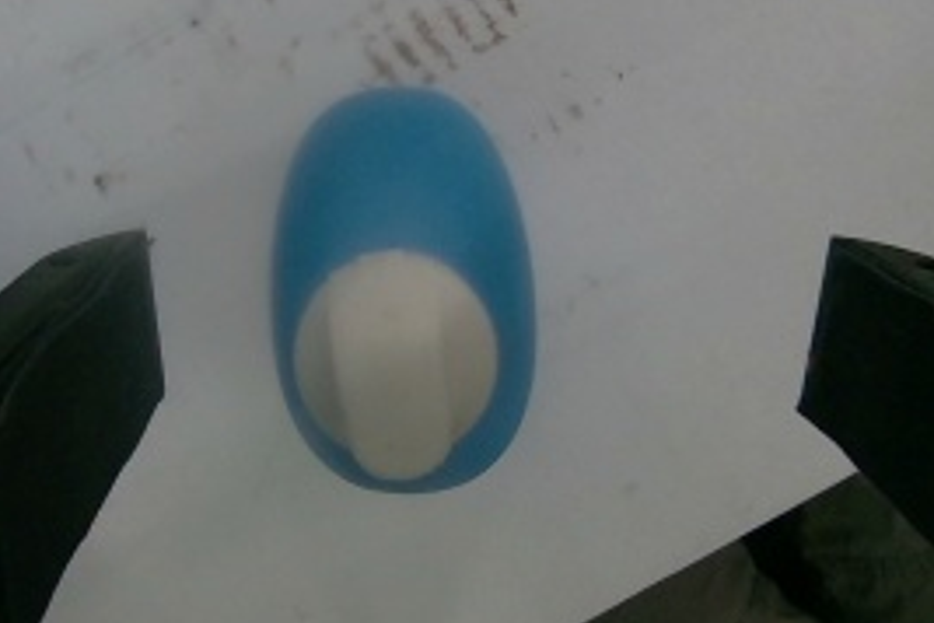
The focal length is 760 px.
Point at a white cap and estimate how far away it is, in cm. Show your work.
Pixel: (393, 351)
Endpoints: (320, 288), (470, 425)
Apparent span = √((470 - 320)² + (425 - 288)²) = 203 px
Real span ≈ 3.2 cm
Depth = focal length · real span / apparent span = 760 · 3.2 / 203 = 12.0 cm
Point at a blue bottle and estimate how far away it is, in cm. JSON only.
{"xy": [404, 302], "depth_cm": 11.9}
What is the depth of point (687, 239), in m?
0.306
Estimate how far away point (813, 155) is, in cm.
30.4
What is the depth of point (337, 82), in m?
0.308
